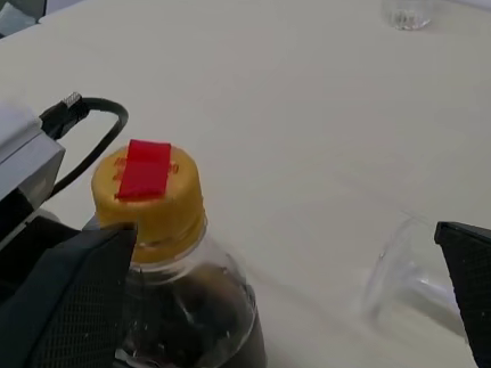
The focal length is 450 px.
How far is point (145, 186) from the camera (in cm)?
12.2
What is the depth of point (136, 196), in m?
0.121
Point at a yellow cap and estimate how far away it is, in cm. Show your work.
Location: (169, 221)
Edges: (97, 213), (201, 194)
Apparent size = √((201 − 97)² + (213 − 194)²) = 106 px
True size ≈ 3.0 cm
Depth = focal length × true size ÷ apparent size = 450 × 3.0 ÷ 106 = 12.7 cm
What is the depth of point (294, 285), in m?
0.329
